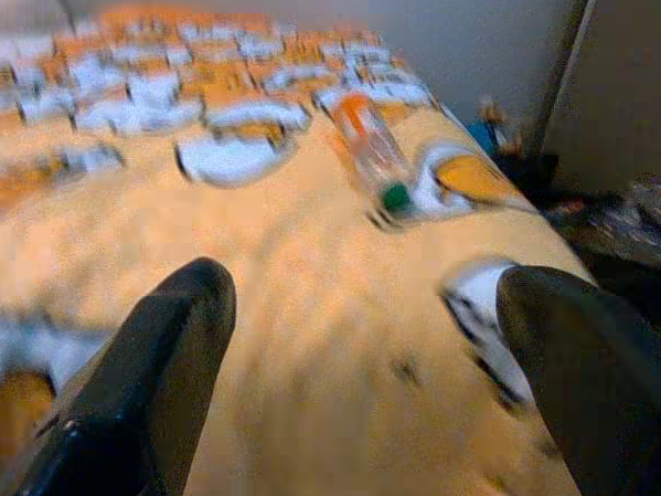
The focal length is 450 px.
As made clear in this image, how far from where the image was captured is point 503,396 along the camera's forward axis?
0.342 m

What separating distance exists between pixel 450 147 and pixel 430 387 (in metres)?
0.299

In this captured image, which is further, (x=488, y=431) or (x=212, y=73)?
(x=212, y=73)

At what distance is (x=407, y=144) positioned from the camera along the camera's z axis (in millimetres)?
528

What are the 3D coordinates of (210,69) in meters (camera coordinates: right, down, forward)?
(-0.222, -0.330, 0.822)

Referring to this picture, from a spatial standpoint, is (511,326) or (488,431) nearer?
(511,326)

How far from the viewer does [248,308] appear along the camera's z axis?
0.337 metres

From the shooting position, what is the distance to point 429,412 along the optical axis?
1.145 feet

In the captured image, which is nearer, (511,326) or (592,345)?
(592,345)

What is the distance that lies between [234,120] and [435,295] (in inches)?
14.37

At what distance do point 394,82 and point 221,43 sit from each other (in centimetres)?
47.0

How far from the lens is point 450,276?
0.359 m

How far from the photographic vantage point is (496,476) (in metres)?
0.354

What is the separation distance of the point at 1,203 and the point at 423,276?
372 mm

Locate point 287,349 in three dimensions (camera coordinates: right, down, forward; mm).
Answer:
(-31, 74, 329)

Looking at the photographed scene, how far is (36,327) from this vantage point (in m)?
0.321

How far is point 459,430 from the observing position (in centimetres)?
35.3

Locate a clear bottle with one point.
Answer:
(372, 159)
